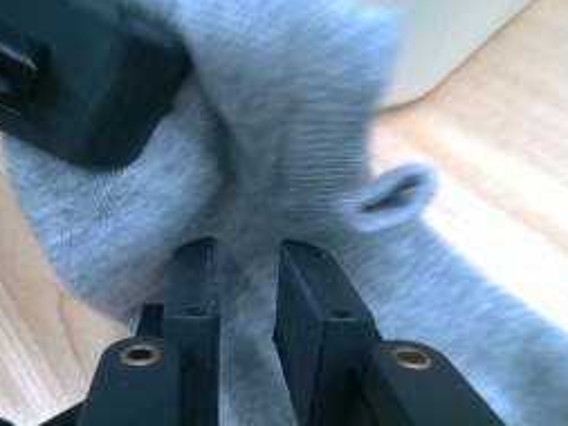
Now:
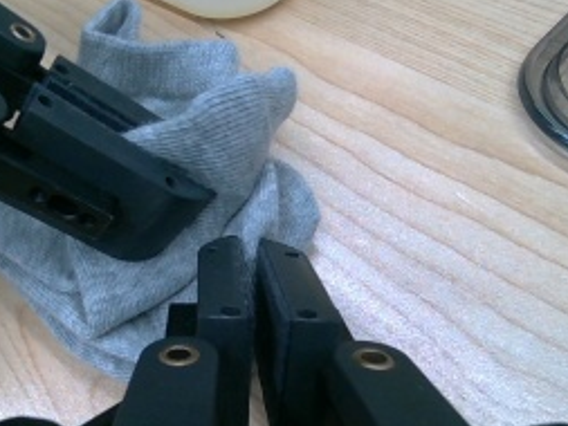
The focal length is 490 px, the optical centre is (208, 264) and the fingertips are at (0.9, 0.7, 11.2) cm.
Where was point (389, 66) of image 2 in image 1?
[548, 184]
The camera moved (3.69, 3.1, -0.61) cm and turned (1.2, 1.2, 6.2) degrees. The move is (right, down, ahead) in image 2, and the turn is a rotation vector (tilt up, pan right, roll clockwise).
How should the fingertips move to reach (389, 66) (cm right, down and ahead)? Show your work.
In image 1: (548, 184)
Lens distortion: small
Without the rotation = (548, 184) rotated by (-1.2, -1.2, -6.2) degrees = (522, 161)
Shift in x = 522 - 389 = 133 px
Pixels from centre = 522 - 208 = 314 px
Depth = (focal length * move right - pixels from centre * move ahead) / shift = (490 * 3.69 - 314 * (-0.61)) / 133 = (1808.1 - (-191.54)) / 133 = 1999.64 / 133 = 15.0 cm
Right of the camera = (x - centre x) * depth / focal length = (389 - 208) * 15.0 / 490 = 5.5 cm
Down from the camera = (y - centre y) * depth / focal length = (66 - 264) * 15.0 / 490 = -6.1 cm
From the fingertips = (right, down, depth) - fingertips = (5.5, -6.1, 15.0) - (0.9, 0.7, 11.2) = (4.6, -6.8, 3.8) cm
Between the fingers? no
